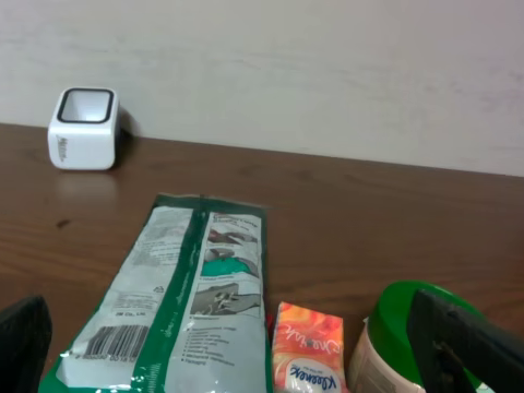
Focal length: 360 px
Cam view up-or-down from the tool axis for the package at (171, 338): Down
Camera frame vertical offset sign from the gripper axis for the barcode: Down
left or right from the gripper to the package at (171, 338): Left
the barcode horizontal side vs hand: Left
the package at (171, 338) range from camera: 235 mm
the barcode forward distance from tips along the approach axis: 97 mm
